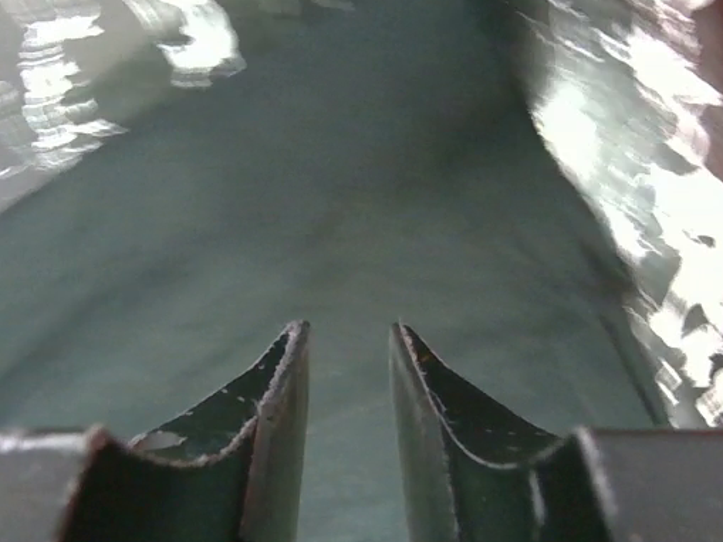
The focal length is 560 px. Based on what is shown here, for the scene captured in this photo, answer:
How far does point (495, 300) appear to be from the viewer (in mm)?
201

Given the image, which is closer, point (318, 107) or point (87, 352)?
point (318, 107)

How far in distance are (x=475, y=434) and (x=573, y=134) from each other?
126 mm

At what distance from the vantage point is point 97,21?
7.44 inches

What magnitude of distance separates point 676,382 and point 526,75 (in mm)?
121

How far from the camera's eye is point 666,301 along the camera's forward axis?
188 mm

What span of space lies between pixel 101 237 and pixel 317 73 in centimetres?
11.4

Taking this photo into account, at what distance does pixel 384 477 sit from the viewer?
0.805 feet

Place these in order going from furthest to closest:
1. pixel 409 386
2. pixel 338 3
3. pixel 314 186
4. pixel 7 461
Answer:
pixel 314 186, pixel 338 3, pixel 409 386, pixel 7 461

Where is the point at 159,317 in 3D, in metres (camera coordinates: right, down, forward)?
(-0.086, 0.020, 0.235)

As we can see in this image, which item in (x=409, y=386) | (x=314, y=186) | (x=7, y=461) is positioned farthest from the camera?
(x=314, y=186)

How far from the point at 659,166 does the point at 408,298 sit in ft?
0.306

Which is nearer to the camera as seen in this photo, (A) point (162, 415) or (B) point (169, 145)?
(B) point (169, 145)

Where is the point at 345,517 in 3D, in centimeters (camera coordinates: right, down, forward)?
(-0.7, 11.5, 26.0)

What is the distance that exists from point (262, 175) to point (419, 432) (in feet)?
0.447

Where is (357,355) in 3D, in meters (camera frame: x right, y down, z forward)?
(-0.002, 0.034, 0.222)

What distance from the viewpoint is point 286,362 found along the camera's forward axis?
11.4cm

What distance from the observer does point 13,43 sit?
19.9 centimetres

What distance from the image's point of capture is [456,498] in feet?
0.183

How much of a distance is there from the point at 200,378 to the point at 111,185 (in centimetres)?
9.0

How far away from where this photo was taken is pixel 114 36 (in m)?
0.190

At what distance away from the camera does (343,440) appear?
0.794 ft

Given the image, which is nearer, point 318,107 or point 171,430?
point 171,430
